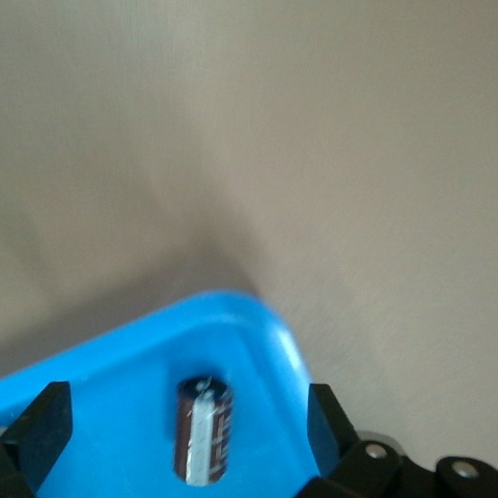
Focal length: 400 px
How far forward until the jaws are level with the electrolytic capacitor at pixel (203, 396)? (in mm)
43
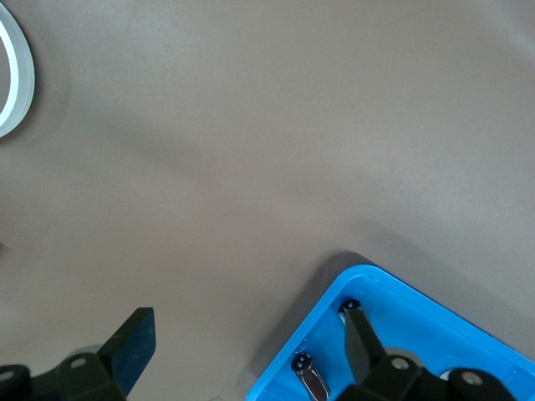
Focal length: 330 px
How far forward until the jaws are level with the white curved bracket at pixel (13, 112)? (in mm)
174
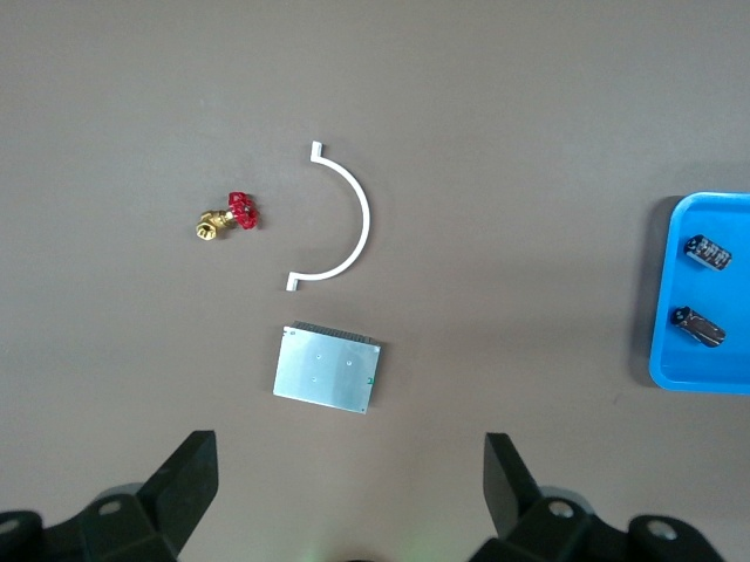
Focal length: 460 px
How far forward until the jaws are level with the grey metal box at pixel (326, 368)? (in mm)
437
